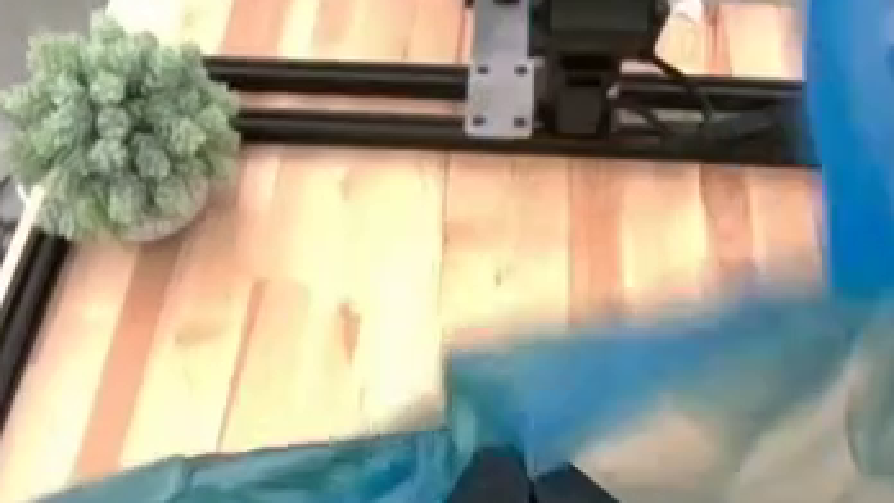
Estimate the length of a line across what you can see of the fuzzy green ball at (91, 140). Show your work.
True size: about 14.0 cm
Edge pixels: (14, 179), (212, 80)
Size in the image = sqrt((212 - 14)^2 + (179 - 80)^2) = 221 px
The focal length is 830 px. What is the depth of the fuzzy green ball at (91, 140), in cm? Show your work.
Depth = focal length * true size / size in the image = 830 * 14.0 / 221 = 52.6 cm
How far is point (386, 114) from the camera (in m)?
0.648
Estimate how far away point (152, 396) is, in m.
0.542
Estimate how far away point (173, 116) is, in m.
0.515
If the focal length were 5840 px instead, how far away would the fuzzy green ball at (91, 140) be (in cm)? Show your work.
Depth = focal length * true size / size in the image = 5840 * 14.0 / 221 = 370.0 cm
